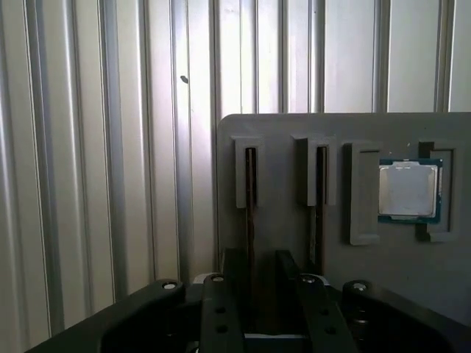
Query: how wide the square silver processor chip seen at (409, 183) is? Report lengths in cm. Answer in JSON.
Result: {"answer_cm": 3.2}
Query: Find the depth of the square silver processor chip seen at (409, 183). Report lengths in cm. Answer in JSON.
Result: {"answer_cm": 16.3}
